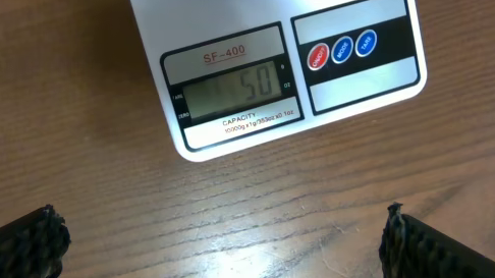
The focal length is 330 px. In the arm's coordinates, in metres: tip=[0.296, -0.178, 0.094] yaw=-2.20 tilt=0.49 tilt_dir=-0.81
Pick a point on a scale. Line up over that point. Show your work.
Scale: at (281, 34)
Spot straight below the gripper: (208, 177)
Error right in the picture ~ 0.038 m
Error up in the picture ~ 0.079 m
Picture right, in the arm's axes = (cos(yaw), sin(yaw)) = (cos(-2.20), sin(-2.20)) = (-0.589, -0.808)
Picture up, in the arm's axes = (-sin(yaw), cos(yaw)) = (0.808, -0.589)
Move = error right * picture right + error up * picture up = 0.038 * (-0.589, -0.808) + 0.079 * (0.808, -0.589) = (0.041, -0.077) m
New position = tip + move = (0.296, -0.178) + (0.041, -0.077) = (0.337, -0.255) m
Distance to move = sqrt(0.041**2 + (-0.077)**2) = 0.087 m
Lined up already (within 0.02 m)? 0.087 >= 0.02, so no
